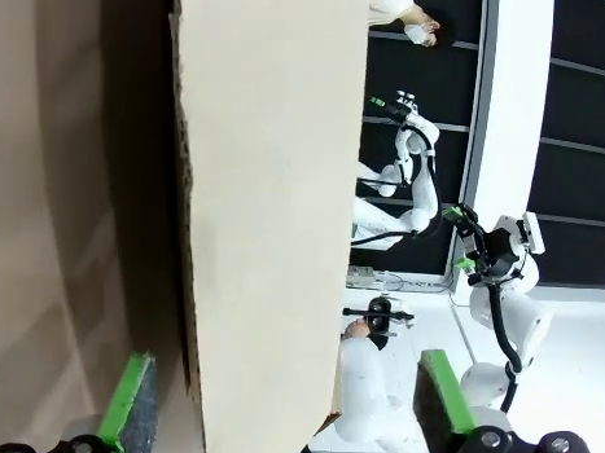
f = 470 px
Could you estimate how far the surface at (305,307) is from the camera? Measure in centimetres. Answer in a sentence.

It's roughly 21.0cm from the lens.

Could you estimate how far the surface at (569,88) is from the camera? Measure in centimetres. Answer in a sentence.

It's roughly 412.5cm from the lens.

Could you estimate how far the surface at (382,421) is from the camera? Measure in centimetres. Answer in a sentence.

It's roughly 89.0cm from the lens.

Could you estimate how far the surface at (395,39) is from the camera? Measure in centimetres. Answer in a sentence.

It's roughly 417.8cm from the lens.

